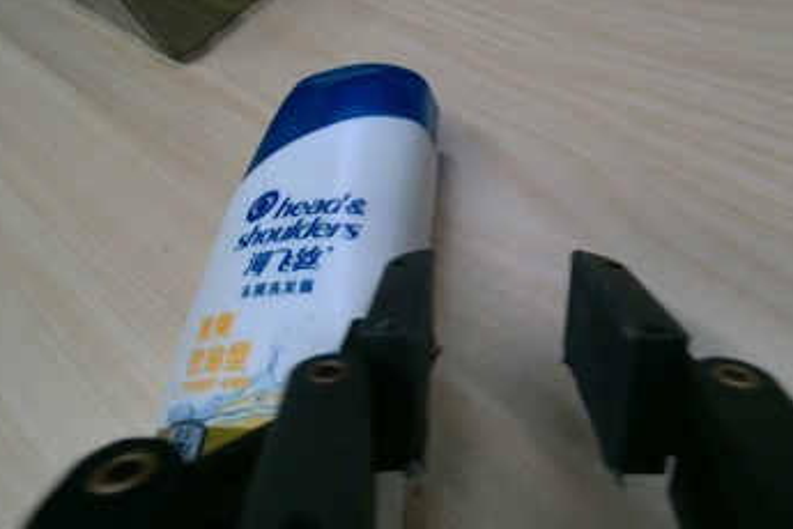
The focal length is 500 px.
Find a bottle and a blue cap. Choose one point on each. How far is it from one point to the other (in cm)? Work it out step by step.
Bottle: at (329, 212), depth ≈ 11.4 cm
Blue cap: at (368, 88), depth ≈ 13.5 cm
Offset in the image plane ≈ 3.6 cm
Depth offset = 13.5 - 11.4 = 2.1 cm
Straight-line distance = √(offset in the image plane² + depth offset²) = √(3.6² + 2.1²) = 4.2 cm
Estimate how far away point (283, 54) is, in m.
0.20
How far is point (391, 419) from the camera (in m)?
0.07
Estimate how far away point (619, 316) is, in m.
0.07
